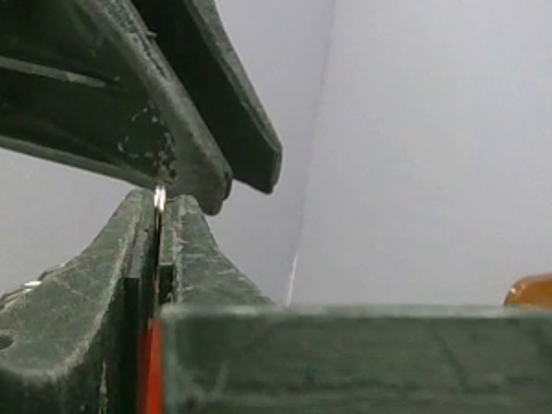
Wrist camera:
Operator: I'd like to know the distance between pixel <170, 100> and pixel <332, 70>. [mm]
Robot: 795 mm
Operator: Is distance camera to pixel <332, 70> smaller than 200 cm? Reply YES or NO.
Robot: YES
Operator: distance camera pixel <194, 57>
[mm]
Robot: 187 mm
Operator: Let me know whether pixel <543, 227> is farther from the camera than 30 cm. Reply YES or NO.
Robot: YES
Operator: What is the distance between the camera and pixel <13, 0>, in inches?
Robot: 7.0 in
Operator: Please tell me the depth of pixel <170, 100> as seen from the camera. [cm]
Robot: 16.7 cm
